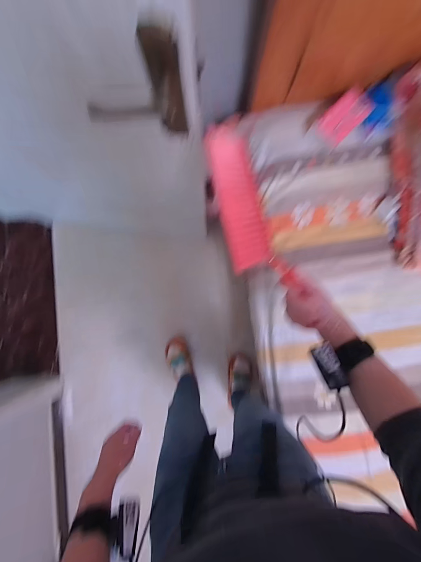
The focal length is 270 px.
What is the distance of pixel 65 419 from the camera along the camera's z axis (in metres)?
1.379

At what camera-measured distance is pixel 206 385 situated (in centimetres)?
134.1

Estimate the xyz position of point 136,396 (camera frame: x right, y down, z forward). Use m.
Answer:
(-0.381, 0.593, 1.405)

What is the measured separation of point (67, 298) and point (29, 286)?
0.204m

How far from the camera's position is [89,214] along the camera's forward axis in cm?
137.6

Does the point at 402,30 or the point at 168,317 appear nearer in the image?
the point at 402,30

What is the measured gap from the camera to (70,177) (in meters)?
1.329

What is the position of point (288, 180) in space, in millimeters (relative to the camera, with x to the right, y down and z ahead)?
(248, -317, 865)

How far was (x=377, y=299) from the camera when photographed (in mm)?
848

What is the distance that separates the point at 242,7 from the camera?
0.716 metres

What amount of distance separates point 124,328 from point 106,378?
0.276m

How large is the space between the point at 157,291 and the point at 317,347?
1116mm

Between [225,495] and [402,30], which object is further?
[402,30]

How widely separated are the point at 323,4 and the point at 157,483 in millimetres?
1109

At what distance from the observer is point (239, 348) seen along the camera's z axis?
1.325 meters

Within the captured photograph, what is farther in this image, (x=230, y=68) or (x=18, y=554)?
(x=18, y=554)

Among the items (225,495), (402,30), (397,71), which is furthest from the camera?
(397,71)

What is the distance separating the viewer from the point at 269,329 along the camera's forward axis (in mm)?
903

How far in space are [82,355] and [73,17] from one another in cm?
142.4

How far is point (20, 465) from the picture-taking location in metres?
1.229

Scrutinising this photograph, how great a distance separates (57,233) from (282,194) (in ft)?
3.901

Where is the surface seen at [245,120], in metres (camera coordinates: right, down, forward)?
(0.116, -0.527, 0.896)

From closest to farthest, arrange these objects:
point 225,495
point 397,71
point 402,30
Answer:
point 225,495 < point 402,30 < point 397,71
